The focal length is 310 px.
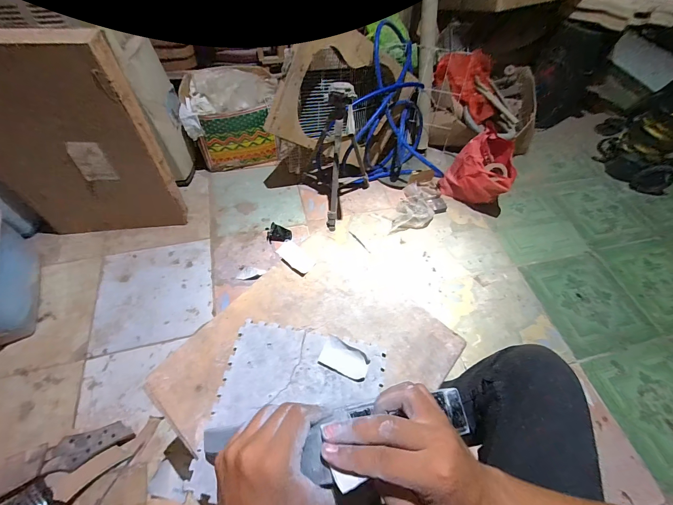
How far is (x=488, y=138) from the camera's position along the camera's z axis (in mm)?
1283

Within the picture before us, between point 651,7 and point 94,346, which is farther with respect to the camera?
point 651,7

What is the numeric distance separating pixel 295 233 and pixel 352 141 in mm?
431

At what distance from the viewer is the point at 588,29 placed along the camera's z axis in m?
1.508

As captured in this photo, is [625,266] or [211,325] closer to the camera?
[211,325]

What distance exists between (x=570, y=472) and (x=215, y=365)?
0.595 m

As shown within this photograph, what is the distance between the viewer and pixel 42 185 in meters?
1.058

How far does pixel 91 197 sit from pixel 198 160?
0.435 metres

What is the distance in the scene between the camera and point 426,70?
1379mm

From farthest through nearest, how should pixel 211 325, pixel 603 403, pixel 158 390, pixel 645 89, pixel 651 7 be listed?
pixel 645 89 → pixel 651 7 → pixel 603 403 → pixel 211 325 → pixel 158 390

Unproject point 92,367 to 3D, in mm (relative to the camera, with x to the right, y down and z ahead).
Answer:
(-767, 360, 979)

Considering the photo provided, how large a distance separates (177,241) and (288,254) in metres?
0.709

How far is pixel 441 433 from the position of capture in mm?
245

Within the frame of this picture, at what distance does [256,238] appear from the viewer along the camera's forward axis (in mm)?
1280

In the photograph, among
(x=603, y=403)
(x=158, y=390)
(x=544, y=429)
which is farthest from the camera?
(x=603, y=403)

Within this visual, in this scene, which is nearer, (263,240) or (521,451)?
(521,451)

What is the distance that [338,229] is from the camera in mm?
1328

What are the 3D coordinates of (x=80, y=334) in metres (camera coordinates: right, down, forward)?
(-0.853, 0.273, 1.039)

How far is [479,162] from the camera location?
4.190ft

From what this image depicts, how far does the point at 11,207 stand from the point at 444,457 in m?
1.580

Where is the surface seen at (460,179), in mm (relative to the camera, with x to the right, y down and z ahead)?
(542, -320, 1364)

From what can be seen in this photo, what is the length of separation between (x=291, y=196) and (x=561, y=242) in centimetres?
122.7

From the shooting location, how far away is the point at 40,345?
1.012m
